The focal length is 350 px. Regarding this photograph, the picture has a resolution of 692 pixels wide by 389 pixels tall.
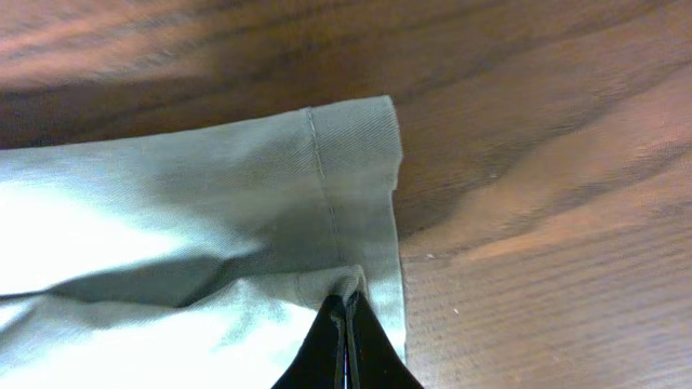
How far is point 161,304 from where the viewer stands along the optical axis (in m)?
0.11

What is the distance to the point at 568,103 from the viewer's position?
0.10 m

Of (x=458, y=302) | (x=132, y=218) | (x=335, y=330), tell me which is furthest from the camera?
(x=458, y=302)

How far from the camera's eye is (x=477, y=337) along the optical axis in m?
0.12

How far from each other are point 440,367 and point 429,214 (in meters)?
0.06

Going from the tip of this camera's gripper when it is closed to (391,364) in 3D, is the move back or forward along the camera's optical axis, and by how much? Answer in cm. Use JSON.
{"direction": "back", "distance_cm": 3.5}

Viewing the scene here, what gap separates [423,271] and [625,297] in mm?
74

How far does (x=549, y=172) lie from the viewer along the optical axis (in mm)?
102

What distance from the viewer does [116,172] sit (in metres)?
0.09

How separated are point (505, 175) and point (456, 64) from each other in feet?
0.12

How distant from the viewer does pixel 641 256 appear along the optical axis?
11.5cm

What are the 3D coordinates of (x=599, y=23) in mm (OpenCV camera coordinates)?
(66, -44, 89)

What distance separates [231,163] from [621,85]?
10.8 centimetres

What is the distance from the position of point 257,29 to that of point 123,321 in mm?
91

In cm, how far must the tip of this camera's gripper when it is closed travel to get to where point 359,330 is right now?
2.3

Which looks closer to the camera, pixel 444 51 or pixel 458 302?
pixel 444 51

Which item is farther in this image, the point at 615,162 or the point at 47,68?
the point at 615,162

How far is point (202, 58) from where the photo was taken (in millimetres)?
85

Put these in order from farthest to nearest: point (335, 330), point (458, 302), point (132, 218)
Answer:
point (458, 302) > point (132, 218) > point (335, 330)

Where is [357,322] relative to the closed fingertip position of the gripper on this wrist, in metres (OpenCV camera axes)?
(0.003, -0.007, -0.019)

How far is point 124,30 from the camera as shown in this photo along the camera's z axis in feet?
0.27

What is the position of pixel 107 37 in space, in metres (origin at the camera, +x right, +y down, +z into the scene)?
(-0.055, -0.037, 0.082)

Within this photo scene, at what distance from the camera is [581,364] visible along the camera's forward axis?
0.425 feet

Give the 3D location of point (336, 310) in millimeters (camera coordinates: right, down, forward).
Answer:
(-1, 28, 84)

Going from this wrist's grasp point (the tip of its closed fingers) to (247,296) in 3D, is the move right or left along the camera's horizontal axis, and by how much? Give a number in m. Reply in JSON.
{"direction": "left", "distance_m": 0.028}

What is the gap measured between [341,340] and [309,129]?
0.169 ft

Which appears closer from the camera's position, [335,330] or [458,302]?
[335,330]
